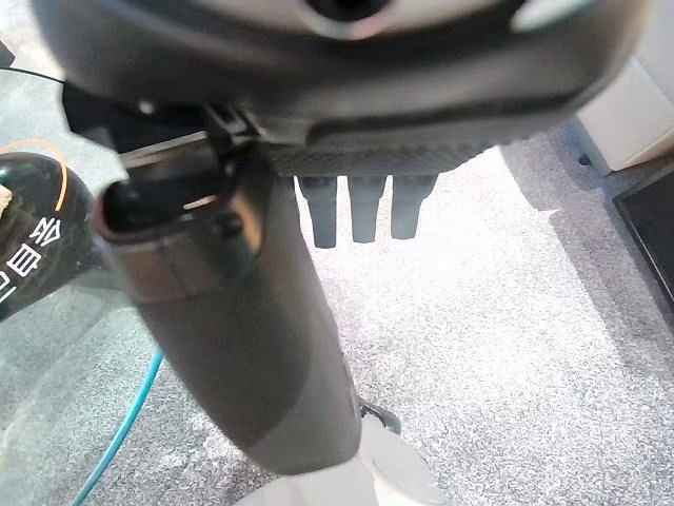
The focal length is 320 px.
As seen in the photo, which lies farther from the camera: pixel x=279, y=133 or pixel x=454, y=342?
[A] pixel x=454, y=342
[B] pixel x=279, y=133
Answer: [A] pixel x=454, y=342
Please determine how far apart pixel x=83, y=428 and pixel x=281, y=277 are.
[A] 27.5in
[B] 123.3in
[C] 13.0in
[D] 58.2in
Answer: [A] 27.5in
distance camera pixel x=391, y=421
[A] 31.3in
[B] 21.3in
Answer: [B] 21.3in
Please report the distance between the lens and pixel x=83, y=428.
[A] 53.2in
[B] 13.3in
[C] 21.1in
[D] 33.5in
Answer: [C] 21.1in
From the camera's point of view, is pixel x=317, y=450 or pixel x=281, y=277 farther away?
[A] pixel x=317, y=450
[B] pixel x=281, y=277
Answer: [A] pixel x=317, y=450
